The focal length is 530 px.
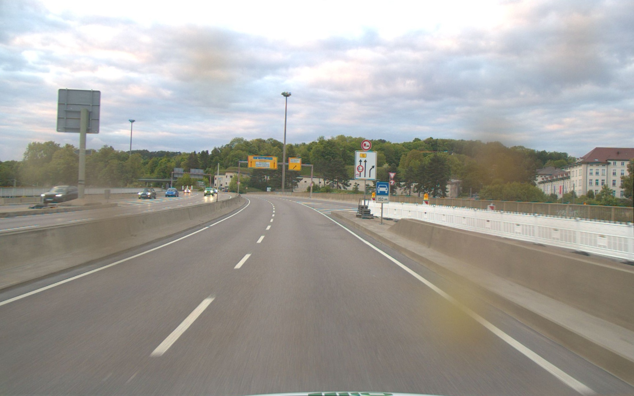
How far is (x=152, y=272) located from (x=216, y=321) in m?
4.52

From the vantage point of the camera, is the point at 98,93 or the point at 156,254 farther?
the point at 98,93

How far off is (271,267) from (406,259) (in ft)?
11.5

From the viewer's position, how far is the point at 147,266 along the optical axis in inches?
456

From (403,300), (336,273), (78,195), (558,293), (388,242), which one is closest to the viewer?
(558,293)

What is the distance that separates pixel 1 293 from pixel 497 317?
24.1 feet

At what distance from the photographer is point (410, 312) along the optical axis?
7168mm

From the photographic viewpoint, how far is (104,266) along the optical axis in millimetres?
11480

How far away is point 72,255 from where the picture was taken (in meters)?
12.2

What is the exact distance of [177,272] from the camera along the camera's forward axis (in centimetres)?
1074

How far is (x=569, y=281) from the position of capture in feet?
23.2

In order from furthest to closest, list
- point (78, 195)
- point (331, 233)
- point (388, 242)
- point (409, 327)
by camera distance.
point (78, 195) → point (331, 233) → point (388, 242) → point (409, 327)

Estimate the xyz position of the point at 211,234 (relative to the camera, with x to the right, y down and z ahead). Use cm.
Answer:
(-431, 147, 2079)

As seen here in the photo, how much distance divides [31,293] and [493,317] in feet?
22.6

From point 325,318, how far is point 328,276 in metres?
3.55

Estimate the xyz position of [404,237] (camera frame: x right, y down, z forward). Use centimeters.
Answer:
(267, 132, 1739)

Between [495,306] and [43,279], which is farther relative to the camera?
[43,279]

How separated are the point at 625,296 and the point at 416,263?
657 cm

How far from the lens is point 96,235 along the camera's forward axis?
1417 centimetres

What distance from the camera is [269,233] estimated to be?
2138 cm

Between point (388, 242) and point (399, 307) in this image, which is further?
point (388, 242)

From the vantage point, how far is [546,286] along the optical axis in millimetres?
7605

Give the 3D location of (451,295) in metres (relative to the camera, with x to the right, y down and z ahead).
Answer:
(2.03, 1.51, 8.40)
